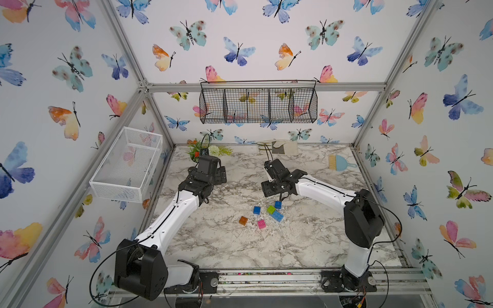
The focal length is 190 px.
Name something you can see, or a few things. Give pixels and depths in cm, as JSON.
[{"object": "green lego brick", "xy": [271, 209], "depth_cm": 91.8}, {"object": "pink lego brick", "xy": [261, 223], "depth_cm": 88.9}, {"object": "small blue lego brick", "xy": [256, 210], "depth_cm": 93.3}, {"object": "orange lego brick", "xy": [243, 220], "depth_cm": 90.0}, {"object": "long blue lego brick", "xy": [276, 215], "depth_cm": 92.1}, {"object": "potted flower plant", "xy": [195, 146], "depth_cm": 98.3}]
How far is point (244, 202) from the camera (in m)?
0.98
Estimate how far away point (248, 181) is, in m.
1.06
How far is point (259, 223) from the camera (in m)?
0.89
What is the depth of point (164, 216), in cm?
48.3
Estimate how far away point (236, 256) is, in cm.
82.1
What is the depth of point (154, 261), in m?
0.40
